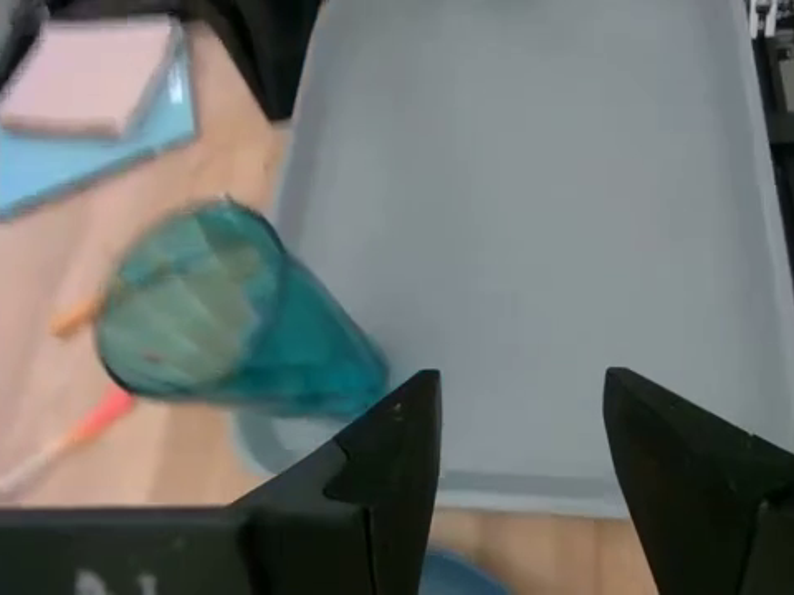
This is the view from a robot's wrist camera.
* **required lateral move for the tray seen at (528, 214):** right
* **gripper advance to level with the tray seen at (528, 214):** 0.278m
